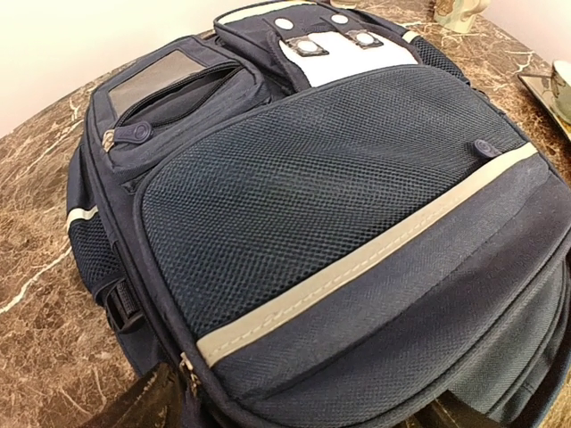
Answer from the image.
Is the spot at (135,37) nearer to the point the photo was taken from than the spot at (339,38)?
no
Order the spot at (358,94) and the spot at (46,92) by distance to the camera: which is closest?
the spot at (358,94)
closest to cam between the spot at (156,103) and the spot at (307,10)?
the spot at (156,103)
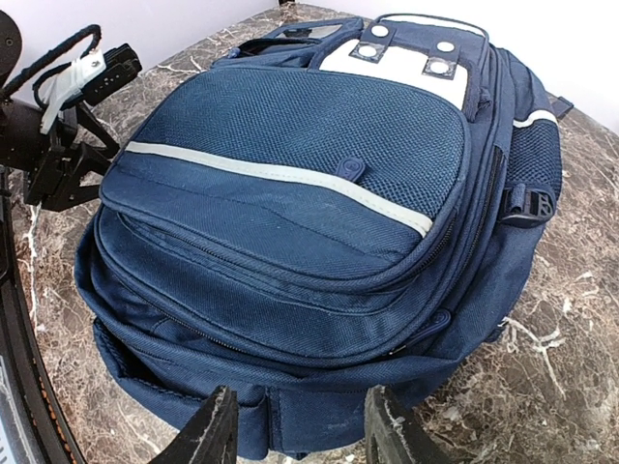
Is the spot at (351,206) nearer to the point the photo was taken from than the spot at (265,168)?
yes
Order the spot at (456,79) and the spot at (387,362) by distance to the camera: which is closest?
the spot at (387,362)
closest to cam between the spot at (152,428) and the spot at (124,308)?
the spot at (124,308)
